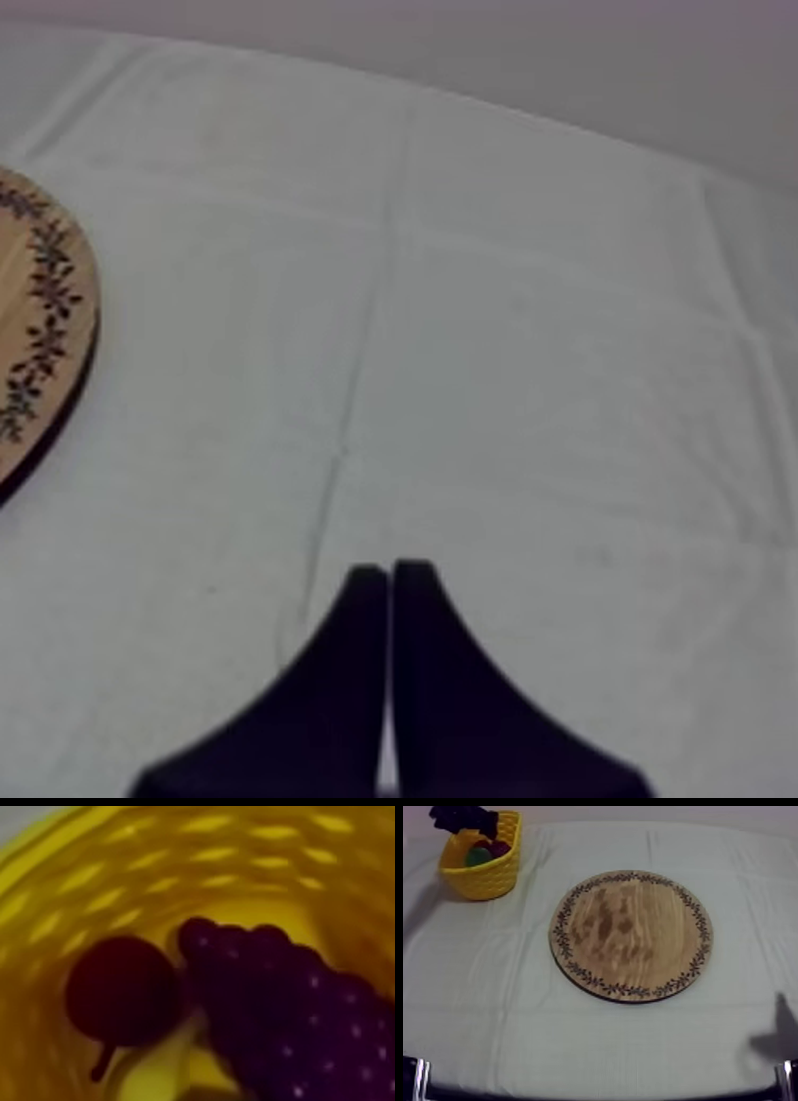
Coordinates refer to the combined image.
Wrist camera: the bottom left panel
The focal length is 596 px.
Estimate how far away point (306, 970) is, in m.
0.236
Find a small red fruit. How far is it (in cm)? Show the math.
Pixel: (120, 991)
Edge pixels: (74, 1026), (171, 964)
Span in pixels = sqrt((171 - 74)^2 + (1026 - 964)^2) = 115 px
Physical span: about 5.1 cm
Distance from the camera = focal length * physical span / span in pixels = 596 * 5.1 / 115 = 26.4 cm
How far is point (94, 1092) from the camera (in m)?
0.271
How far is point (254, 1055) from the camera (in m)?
0.239
